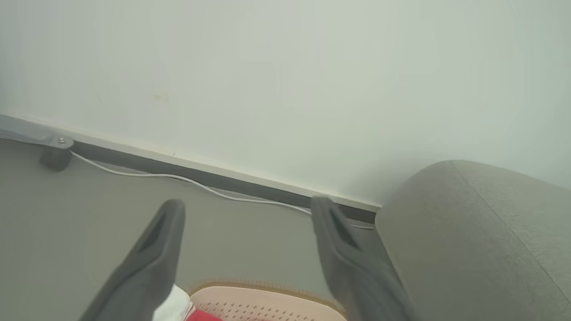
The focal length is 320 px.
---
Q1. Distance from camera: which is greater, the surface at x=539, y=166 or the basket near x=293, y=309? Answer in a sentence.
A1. In this photo, of the surface at x=539, y=166 and the basket near x=293, y=309, the more distant one is the surface at x=539, y=166.

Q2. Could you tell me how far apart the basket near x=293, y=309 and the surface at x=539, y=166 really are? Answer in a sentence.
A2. The real-world distance between the basket near x=293, y=309 and the surface at x=539, y=166 is approximately 86 centimeters.

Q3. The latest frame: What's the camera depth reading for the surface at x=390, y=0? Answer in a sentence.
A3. The surface at x=390, y=0 appears at a camera distance of 64 centimeters.

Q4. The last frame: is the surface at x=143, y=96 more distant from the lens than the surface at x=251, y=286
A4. yes

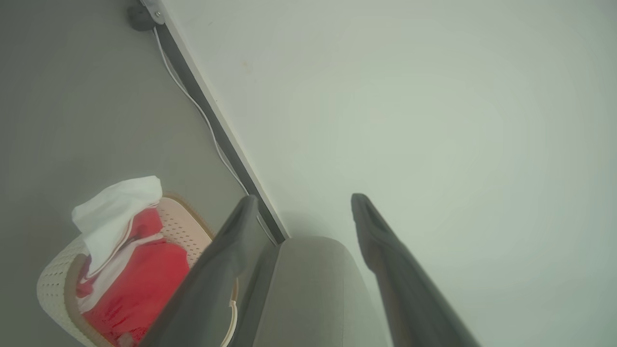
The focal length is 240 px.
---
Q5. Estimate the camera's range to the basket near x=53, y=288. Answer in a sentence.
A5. The distance between the lens and the basket near x=53, y=288 is 26 centimeters.

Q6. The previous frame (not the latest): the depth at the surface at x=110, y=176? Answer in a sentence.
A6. The photo places the surface at x=110, y=176 at a depth of 74 centimeters.

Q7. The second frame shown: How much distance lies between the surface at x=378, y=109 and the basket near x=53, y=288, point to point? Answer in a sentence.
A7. The vector from the surface at x=378, y=109 to the basket near x=53, y=288 has a length of 74 centimeters.

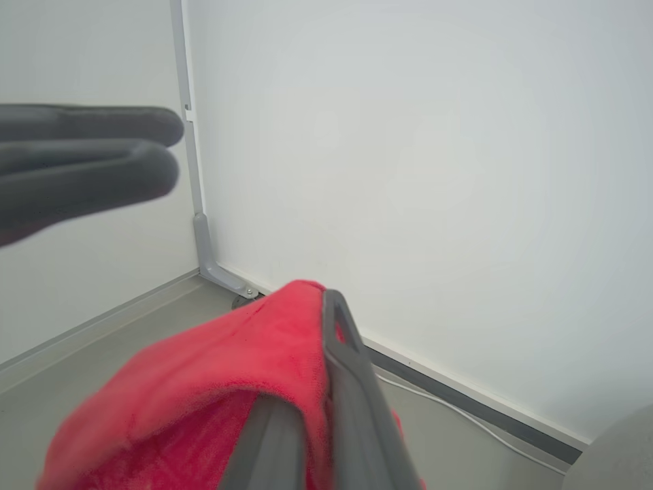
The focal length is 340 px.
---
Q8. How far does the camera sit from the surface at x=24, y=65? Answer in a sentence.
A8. Looking through the camera, the surface at x=24, y=65 is about 53 centimeters away.

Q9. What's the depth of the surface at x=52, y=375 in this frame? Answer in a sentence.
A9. Measured from the camera, the surface at x=52, y=375 is 70 centimeters away.

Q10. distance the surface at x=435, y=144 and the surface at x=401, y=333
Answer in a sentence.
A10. From the surface at x=435, y=144 to the surface at x=401, y=333 it is 41 centimeters.

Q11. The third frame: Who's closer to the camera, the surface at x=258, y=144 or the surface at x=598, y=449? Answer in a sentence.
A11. Checking the surface at x=258, y=144 against the surface at x=598, y=449, the one with less depth is the surface at x=598, y=449.

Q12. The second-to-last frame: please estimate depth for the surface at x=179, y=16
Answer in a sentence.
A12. The distance from the camera to the surface at x=179, y=16 is 63 centimeters.

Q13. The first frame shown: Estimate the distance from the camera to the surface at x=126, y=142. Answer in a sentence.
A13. The surface at x=126, y=142 has a depth from the camera of 76 centimeters.

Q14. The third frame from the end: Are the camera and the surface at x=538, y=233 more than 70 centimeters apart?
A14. no

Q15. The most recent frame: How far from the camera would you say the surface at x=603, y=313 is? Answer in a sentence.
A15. The camera sees the surface at x=603, y=313 at a depth of 53 centimeters.

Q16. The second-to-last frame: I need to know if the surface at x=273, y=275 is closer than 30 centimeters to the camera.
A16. no

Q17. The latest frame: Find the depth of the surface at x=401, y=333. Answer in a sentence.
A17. The distance between the lens and the surface at x=401, y=333 is 76 centimeters.

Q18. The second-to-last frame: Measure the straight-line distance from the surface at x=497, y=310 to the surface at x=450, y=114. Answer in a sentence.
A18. The actual distance between the surface at x=497, y=310 and the surface at x=450, y=114 is close to 100 centimeters.

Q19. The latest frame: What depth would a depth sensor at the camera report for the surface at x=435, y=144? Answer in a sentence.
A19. The estimated depth of the surface at x=435, y=144 from the camera is 58 centimeters.

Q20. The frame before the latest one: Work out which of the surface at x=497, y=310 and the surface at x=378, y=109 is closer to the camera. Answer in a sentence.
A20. Of the surface at x=497, y=310 and the surface at x=378, y=109, nearest the camera position is the surface at x=378, y=109.

